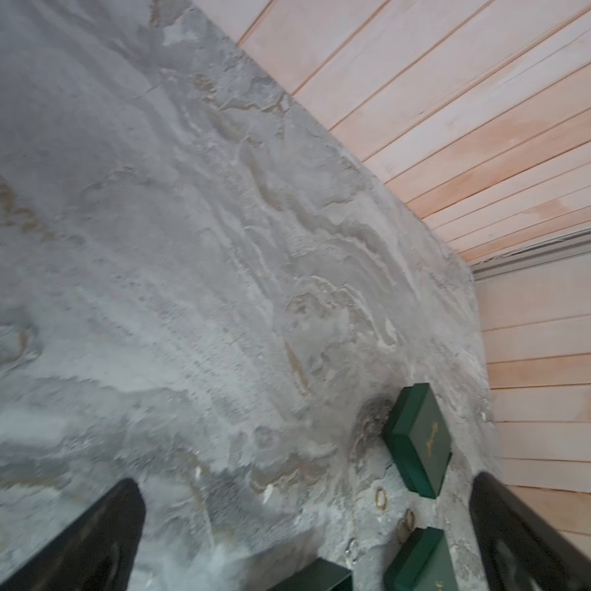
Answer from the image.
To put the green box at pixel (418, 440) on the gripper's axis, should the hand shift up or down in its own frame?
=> It's down.
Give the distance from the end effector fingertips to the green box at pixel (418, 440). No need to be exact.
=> 0.30 metres from the fingertips.
